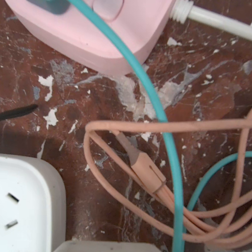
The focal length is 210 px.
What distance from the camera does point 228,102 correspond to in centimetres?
14.4

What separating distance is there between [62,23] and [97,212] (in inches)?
4.32

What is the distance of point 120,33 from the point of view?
0.118m

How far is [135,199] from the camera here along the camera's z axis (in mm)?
137

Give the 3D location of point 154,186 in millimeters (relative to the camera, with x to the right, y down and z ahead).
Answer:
(16, 34, 123)

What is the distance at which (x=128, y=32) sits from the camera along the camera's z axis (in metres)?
0.119

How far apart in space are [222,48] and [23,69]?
13.6 cm

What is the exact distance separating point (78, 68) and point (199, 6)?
0.293 ft

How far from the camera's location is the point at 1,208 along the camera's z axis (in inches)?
4.18

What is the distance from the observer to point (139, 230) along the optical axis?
134 mm

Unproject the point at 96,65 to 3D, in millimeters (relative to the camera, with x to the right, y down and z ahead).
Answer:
(-19, -34, 132)

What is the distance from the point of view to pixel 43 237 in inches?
4.12

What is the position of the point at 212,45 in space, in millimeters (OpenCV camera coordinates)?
(56, -48, 149)

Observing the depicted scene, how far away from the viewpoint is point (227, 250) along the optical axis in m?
0.132

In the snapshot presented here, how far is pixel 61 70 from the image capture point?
147 mm

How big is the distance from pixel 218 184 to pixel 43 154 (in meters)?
0.118

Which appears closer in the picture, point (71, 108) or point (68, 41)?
point (68, 41)

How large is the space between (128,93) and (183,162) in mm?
57

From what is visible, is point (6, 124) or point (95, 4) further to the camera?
point (6, 124)
